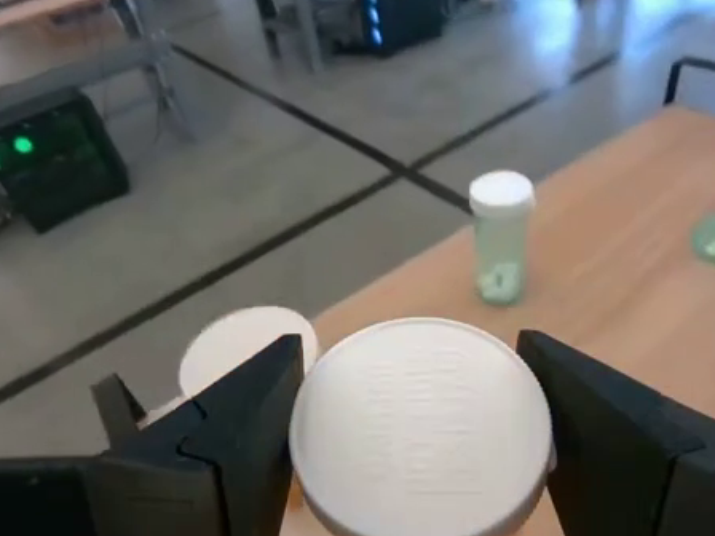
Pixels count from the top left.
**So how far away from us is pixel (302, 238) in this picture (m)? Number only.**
1.93

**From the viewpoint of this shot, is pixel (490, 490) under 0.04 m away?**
no

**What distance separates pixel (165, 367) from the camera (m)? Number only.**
1.57

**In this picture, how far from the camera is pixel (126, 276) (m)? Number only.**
1.94

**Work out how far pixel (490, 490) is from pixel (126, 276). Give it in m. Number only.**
2.07

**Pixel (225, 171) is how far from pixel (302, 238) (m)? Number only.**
0.73

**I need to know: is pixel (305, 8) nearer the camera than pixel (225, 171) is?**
no

